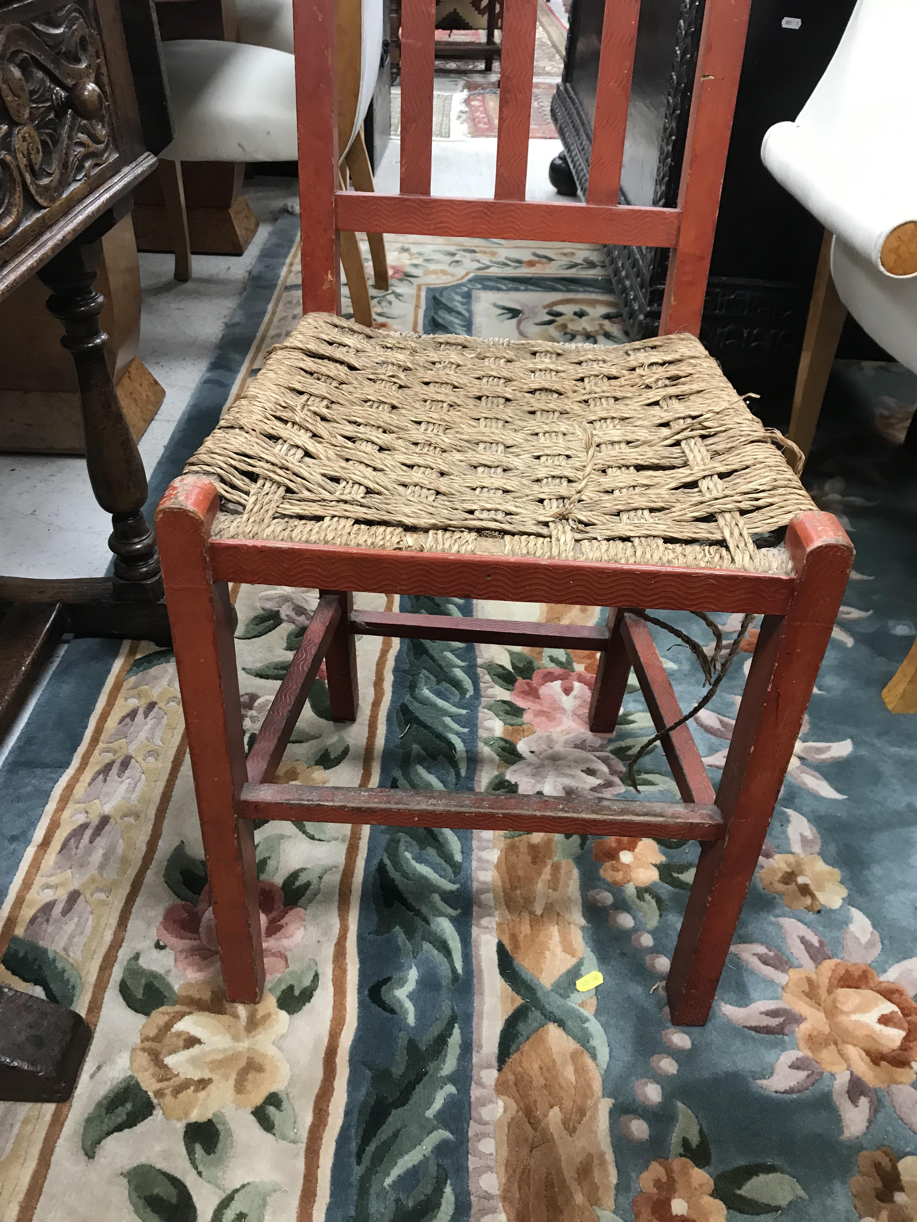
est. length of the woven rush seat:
41.3 cm
